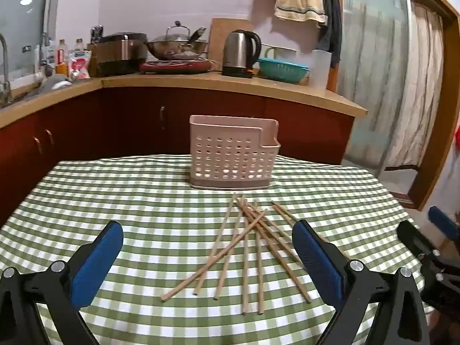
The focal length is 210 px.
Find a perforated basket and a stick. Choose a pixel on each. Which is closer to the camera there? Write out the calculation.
Perforated basket: pixel (234, 152), depth ≈ 39.9 cm
Stick: pixel (233, 244), depth ≈ 30.5 cm
Compare the depths: 30.5 < 39.9
Answer: stick
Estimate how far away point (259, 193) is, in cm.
43.7
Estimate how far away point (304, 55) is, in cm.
101.1
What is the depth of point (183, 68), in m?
0.819
